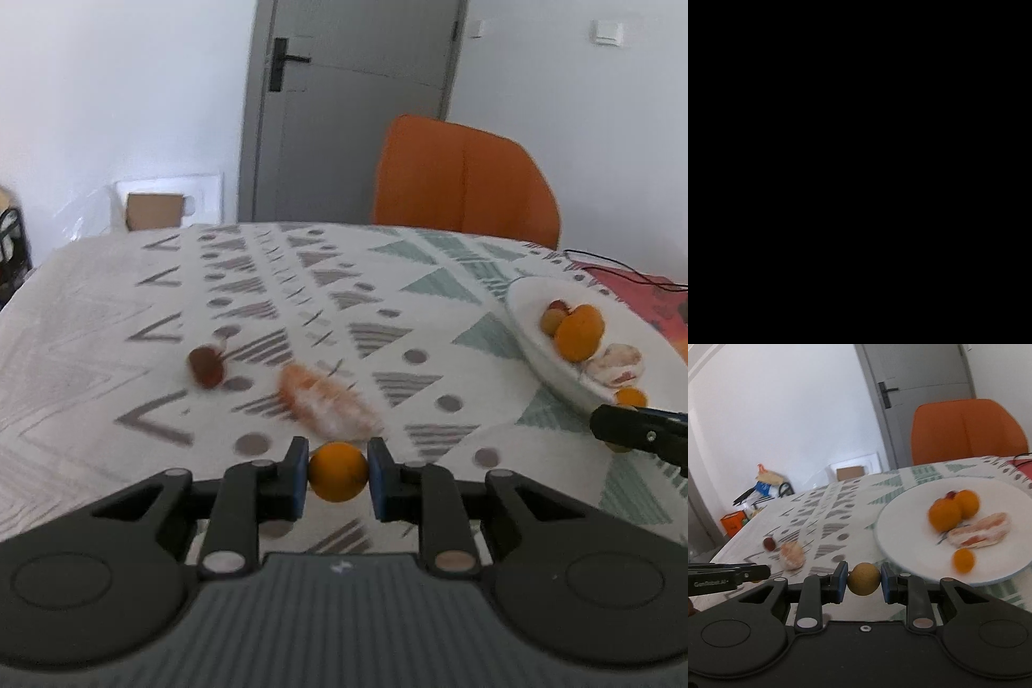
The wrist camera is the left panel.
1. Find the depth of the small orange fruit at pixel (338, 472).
123 millimetres
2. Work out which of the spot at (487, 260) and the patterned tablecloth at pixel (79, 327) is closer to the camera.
the patterned tablecloth at pixel (79, 327)
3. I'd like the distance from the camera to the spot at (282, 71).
1269 millimetres
